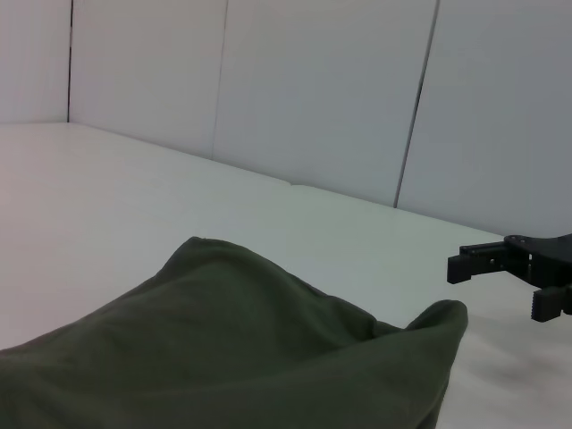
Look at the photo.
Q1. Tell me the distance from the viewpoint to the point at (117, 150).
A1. 100.0 cm.

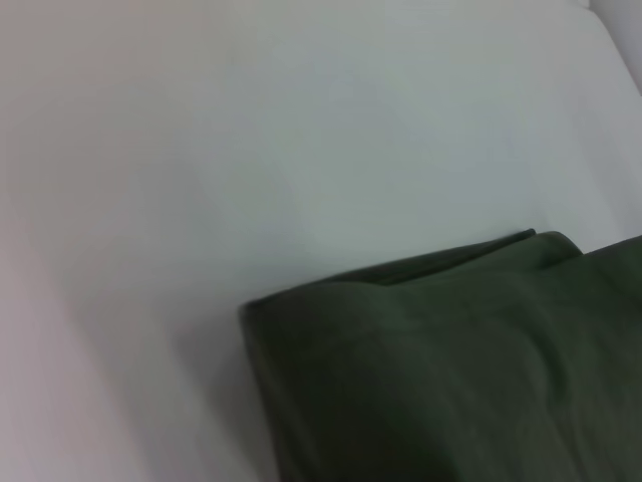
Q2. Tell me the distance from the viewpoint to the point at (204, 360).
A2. 18.8 cm.

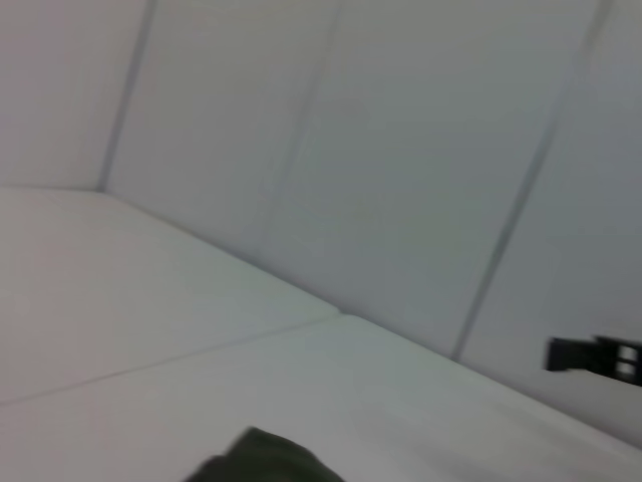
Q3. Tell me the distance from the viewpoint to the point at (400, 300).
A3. 89.8 cm.

